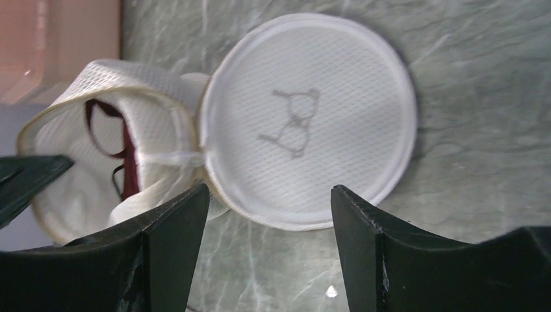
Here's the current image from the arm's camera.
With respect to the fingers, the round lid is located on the right.
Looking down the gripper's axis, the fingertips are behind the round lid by 7.9 centimeters.
